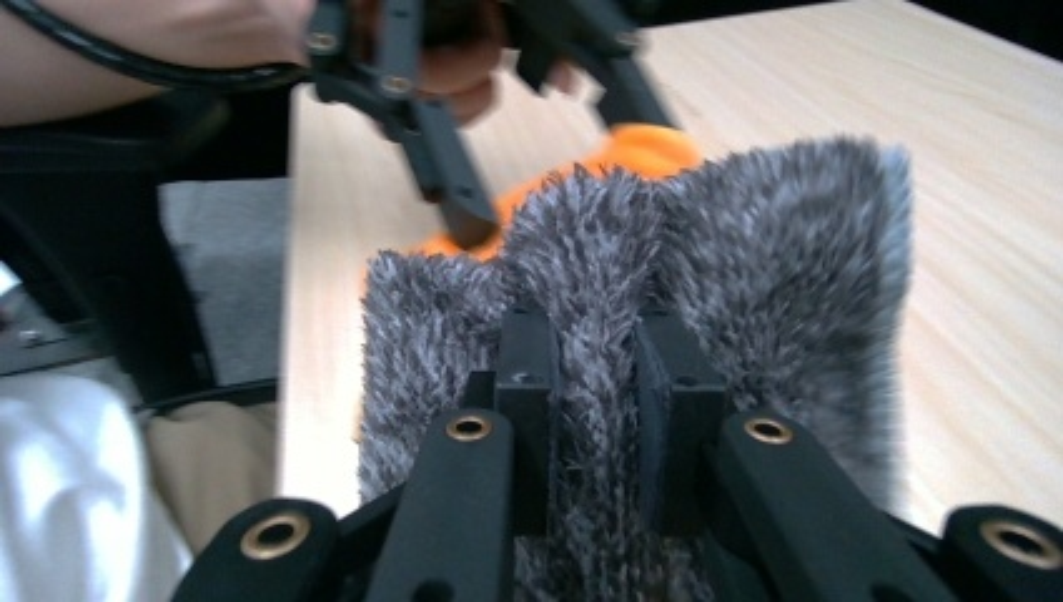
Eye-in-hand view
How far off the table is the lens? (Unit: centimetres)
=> 19.1
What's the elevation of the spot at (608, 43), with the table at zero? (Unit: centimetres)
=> 12.9
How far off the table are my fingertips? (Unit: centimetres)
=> 10.7
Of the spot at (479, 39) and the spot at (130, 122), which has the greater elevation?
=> spot at (479, 39)
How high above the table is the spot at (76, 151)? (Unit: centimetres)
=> 4.7
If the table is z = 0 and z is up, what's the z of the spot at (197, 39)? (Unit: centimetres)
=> 10.2
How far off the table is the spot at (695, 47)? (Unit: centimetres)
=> 0.0
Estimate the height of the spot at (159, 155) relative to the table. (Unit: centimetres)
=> 3.8
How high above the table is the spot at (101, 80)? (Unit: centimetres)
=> 8.0
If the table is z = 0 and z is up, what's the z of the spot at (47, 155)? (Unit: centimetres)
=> 4.4
